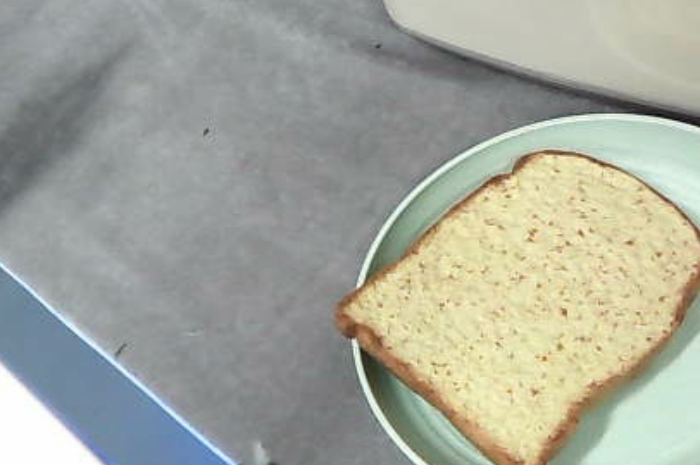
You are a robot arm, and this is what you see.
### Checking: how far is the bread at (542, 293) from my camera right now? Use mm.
Somewhere near 342 mm.

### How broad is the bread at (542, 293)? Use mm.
Around 140 mm across.

